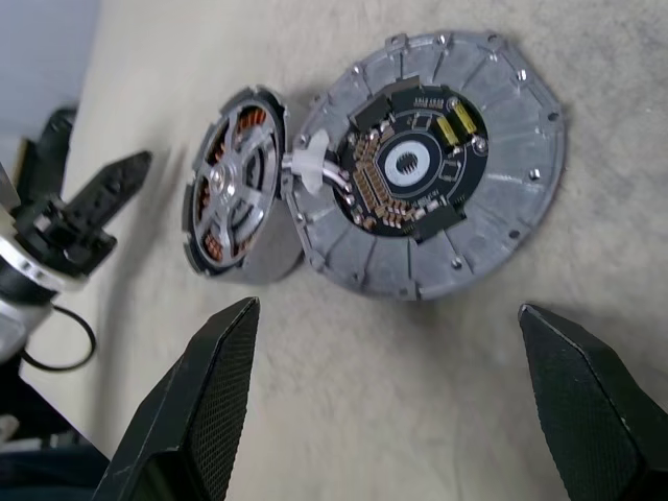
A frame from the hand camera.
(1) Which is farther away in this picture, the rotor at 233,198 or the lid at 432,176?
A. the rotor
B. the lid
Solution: A.
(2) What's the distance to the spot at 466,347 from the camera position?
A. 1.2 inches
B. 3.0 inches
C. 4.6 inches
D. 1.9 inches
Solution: C.
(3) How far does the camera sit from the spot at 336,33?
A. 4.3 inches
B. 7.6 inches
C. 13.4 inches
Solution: B.
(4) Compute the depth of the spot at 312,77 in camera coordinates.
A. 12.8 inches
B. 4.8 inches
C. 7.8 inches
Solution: C.
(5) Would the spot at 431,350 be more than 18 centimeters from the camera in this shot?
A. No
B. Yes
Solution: A.
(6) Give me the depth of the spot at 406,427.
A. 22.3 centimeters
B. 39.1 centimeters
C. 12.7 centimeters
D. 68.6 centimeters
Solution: C.
